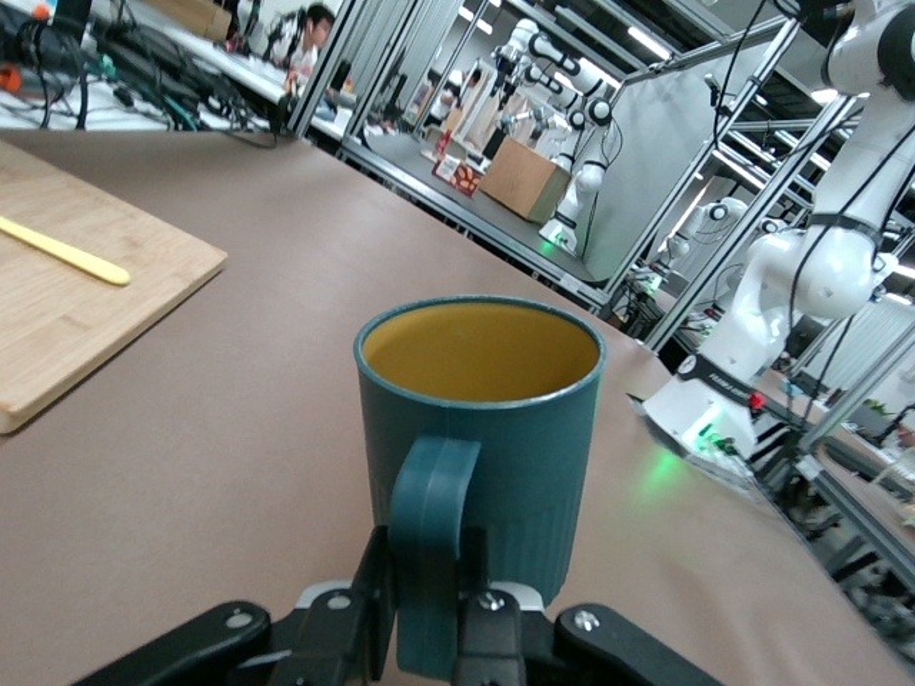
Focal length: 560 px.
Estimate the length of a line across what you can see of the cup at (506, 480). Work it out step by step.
True size ~ 6.7 cm
Edge pixels: (373, 496), (584, 472)
Apparent size = sqrt((584 - 373)**2 + (496 - 472)**2) = 212 px
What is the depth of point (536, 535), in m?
0.164
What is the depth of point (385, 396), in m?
0.151
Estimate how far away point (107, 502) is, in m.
0.289
